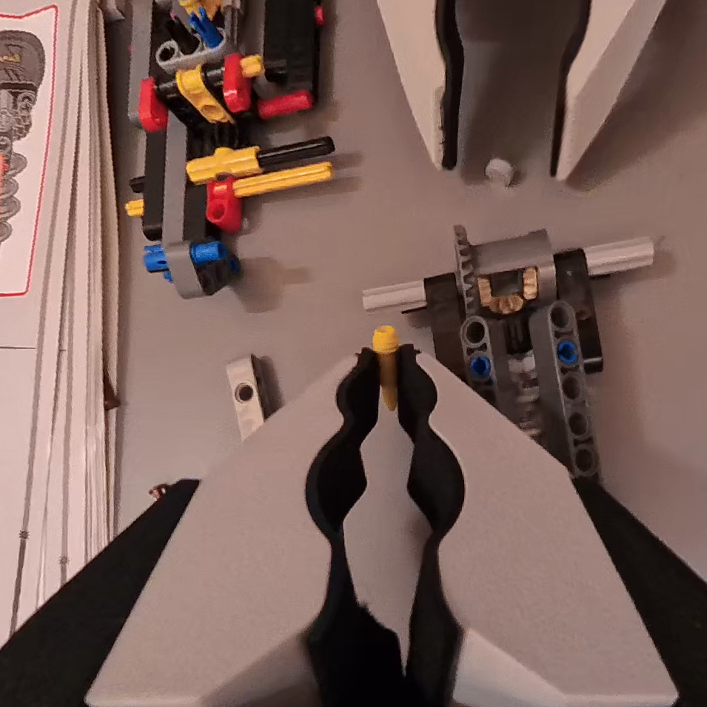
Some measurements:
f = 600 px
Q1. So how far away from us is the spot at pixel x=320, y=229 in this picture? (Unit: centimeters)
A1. Measured from the camera, the spot at pixel x=320, y=229 is 18.7 centimeters away.

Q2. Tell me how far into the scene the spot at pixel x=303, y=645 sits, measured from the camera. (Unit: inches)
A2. Relative to the camera, the spot at pixel x=303, y=645 sits at a depth of 2.6 inches.

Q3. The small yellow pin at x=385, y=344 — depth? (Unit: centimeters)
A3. The distance from the camera to the small yellow pin at x=385, y=344 is 13.7 centimeters.

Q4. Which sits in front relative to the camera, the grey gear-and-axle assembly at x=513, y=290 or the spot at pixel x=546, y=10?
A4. Looking at the grey gear-and-axle assembly at x=513, y=290 and the spot at pixel x=546, y=10, what sits nearer the lens is the grey gear-and-axle assembly at x=513, y=290.

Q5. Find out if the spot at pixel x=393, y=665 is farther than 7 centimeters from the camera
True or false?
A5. True.

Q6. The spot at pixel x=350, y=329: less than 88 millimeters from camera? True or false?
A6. False.

